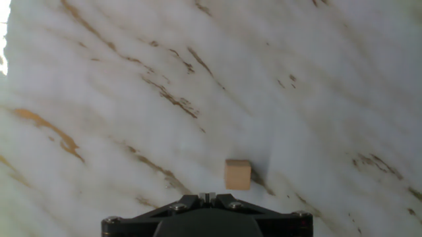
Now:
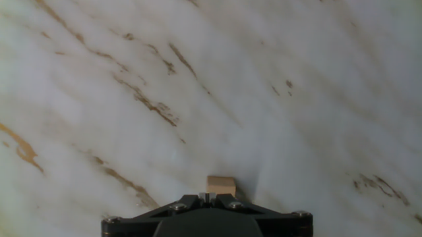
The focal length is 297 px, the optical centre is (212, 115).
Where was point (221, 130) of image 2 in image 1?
[235, 120]
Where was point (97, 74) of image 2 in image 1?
[128, 76]
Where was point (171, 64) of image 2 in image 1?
[190, 65]
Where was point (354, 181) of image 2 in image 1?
[353, 159]
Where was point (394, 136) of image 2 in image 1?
[386, 119]
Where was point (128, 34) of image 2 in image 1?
[153, 41]
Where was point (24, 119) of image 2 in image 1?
[67, 117]
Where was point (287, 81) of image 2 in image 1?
[290, 75]
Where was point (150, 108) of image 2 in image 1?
[174, 103]
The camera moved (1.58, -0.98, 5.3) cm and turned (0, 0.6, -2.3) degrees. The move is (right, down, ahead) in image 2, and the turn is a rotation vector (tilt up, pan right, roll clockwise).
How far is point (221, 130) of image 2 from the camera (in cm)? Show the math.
Match in image 1: (235, 120)
Lens distortion: small
With the camera's turn undone = (235, 120) rotated by (0, -0.6, 2.3) degrees = (232, 121)
Parallax in x = 232 - 221 = 11 px
Pixels from centre = 232 - 212 = 20 px
Depth = (focal length × move right - pixels from centre × move ahead) / parallax = (297 × 1.58 - 20 × 5.3) / 11 = (469.26 - 106) / 11 = 363.26 / 11 = 33.0 cm
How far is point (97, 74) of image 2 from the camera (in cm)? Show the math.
Match in image 1: (128, 76)
Lens distortion: small
With the camera's turn undone = (128, 76) rotated by (0, -0.6, 2.3) degrees = (126, 72)
Parallax in x = 126 - 97 = 29 px
Pixels from centre = 126 - 212 = -86 px
Depth = (focal length × move right - pixels from centre × move ahead) / parallax = (297 × 1.58 - (-86) × 5.3) / 29 = (469.26 - (-455.8)) / 29 = 925.06 / 29 = 31.9 cm
